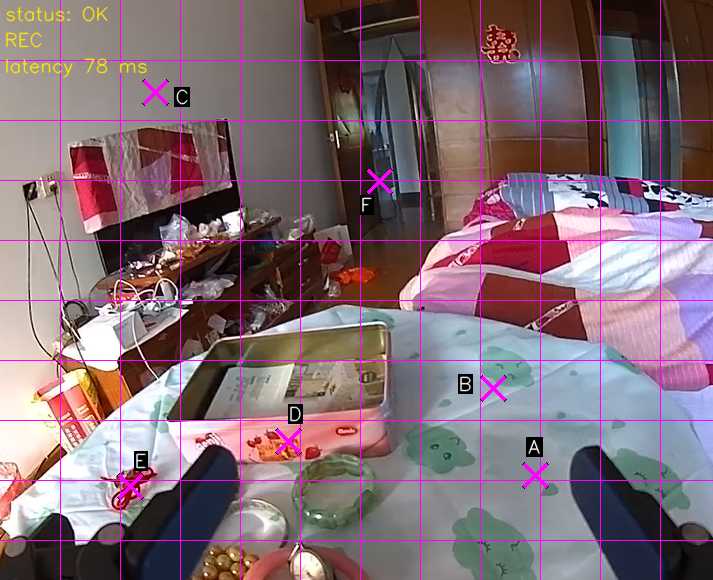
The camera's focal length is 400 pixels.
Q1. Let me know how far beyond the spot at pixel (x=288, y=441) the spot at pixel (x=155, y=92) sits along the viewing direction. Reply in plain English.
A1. The depth gap between the spot at pixel (x=288, y=441) and the farther spot at pixel (x=155, y=92) is 134.6 cm.

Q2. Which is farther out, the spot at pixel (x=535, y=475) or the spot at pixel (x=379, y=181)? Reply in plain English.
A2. Looking at the spot at pixel (x=535, y=475) and the spot at pixel (x=379, y=181), the one further back is the spot at pixel (x=379, y=181).

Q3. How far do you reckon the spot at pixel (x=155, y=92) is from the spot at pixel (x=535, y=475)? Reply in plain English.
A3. The estimated distance from the spot at pixel (x=535, y=475) to the spot at pixel (x=155, y=92) is 213.6 cm.

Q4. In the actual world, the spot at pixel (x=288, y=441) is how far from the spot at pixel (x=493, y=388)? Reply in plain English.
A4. As the crow flies, the spot at pixel (x=288, y=441) to the spot at pixel (x=493, y=388) is 18.9 cm.

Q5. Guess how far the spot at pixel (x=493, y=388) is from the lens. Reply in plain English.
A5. From the lens, the spot at pixel (x=493, y=388) is about 34.3 cm away.

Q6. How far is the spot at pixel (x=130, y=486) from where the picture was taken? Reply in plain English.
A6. Relative to the camera, the spot at pixel (x=130, y=486) sits at a depth of 27.5 cm.

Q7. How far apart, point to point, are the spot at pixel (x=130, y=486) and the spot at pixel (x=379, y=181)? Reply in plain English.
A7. The Euclidean distance from the spot at pixel (x=130, y=486) to the spot at pixel (x=379, y=181) measures 413.5 cm.

